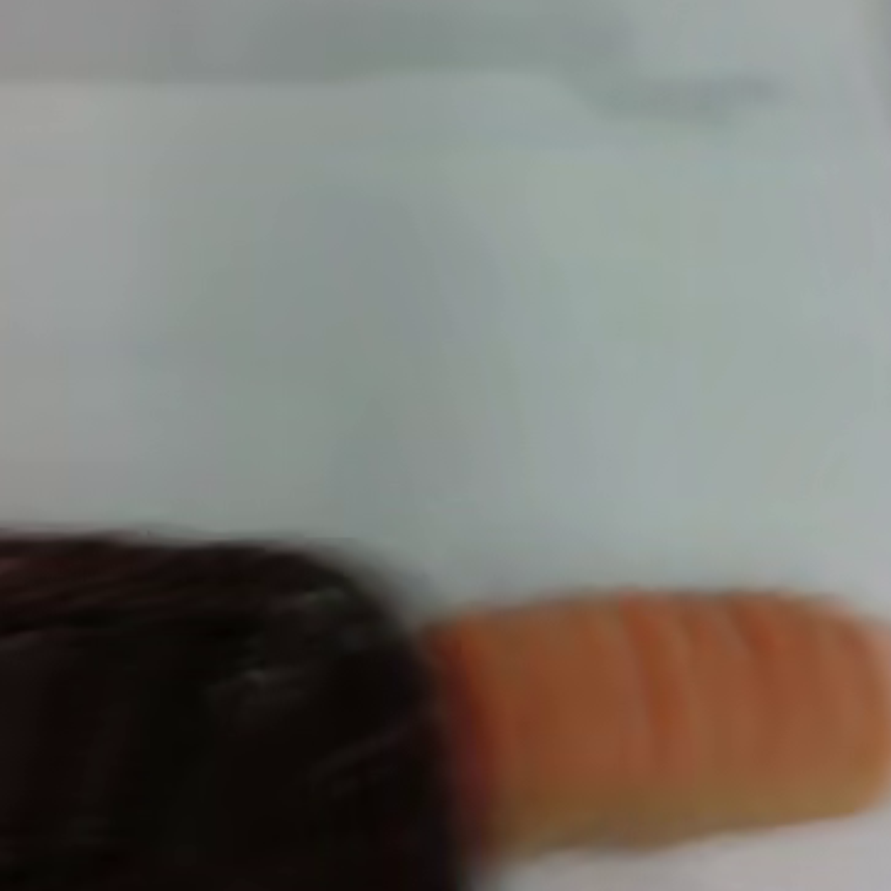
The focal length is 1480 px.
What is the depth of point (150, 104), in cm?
44.1
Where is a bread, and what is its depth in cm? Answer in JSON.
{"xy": [686, 708], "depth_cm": 35.1}
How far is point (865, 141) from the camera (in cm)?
57.2
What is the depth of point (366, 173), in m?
0.461
